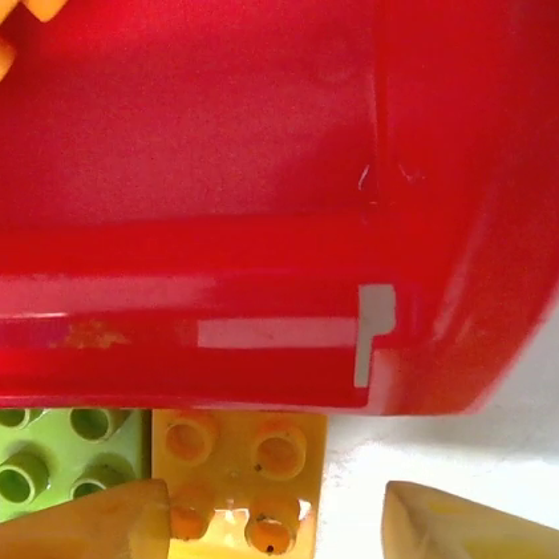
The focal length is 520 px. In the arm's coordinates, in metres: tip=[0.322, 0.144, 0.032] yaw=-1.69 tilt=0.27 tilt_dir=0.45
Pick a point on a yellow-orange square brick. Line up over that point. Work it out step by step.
Yellow-orange square brick: at (242, 511)
Spot straight below the gripper: (279, 499)
Offset right in the picture ≈ -0.007 m
Offset up in the picture ≈ -0.004 m
Picture right, in the arm's axes = (cos(yaw), sin(yaw)) = (cos(-1.69), sin(-1.69)) = (-0.119, -0.993)
Picture up, in the arm's axes = (-sin(yaw), cos(yaw)) = (0.993, -0.119)
Move = offset right × picture right + offset up × picture up = -0.007 × (-0.119, -0.993) + (-0.004) × (0.993, -0.119) = (-0.003, 0.007) m
Target = tip + move = (0.322, 0.144) + (-0.003, 0.007) = (0.319, 0.151) m
Distance to move = √((-0.003)² + 0.007²) = 0.008 m
Already lined up (within 0.02 m)? 0.008 < 0.02, so yes
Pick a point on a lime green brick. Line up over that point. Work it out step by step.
Lime green brick: at (61, 458)
Spot straight below the gripper: (279, 499)
Offset right in the picture ≈ -0.042 m
Offset up in the picture ≈ 0.004 m
Picture right, in the arm's axes = (cos(yaw), sin(yaw)) = (cos(-1.69), sin(-1.69)) = (-0.119, -0.993)
Picture up, in the arm's axes = (-sin(yaw), cos(yaw)) = (0.993, -0.119)
Move = offset right × picture right + offset up × picture up = -0.042 × (-0.119, -0.993) + 0.004 × (0.993, -0.119) = (0.009, 0.041) m
Target = tip + move = (0.322, 0.144) + (0.009, 0.041) = (0.331, 0.185) m
Distance to move = √(0.009² + 0.041²) = 0.042 m
Already lined up (within 0.02 m)? 0.042 ≥ 0.02, so no
